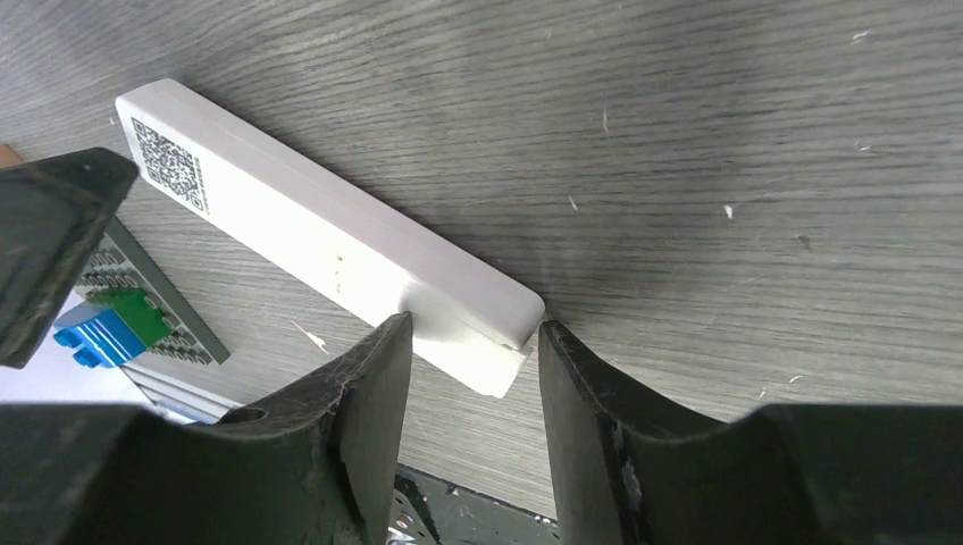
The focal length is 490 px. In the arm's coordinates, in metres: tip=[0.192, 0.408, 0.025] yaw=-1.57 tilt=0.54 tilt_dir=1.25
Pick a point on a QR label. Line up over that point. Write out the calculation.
QR label: pixel (172, 165)
Going straight down, the gripper lands at: (474, 329)
Error right in the image ≈ -0.107 m
Error up in the image ≈ 0.032 m
Image right, in the arm's axes = (cos(yaw), sin(yaw)) = (cos(-1.57), sin(-1.57)) = (0.001, -1.000)
Image up, in the arm's axes = (-sin(yaw), cos(yaw)) = (1.000, 0.001)
Move = error right × image right + error up × image up = -0.107 × (0.001, -1.000) + 0.032 × (1.000, 0.001) = (0.032, 0.107) m
Goal = tip + move = (0.192, 0.408) + (0.032, 0.107) = (0.224, 0.515) m
Length of the move = √(0.032² + 0.107²) = 0.112 m
Lined up already (within 0.02 m)? 0.112 ≥ 0.02, so no
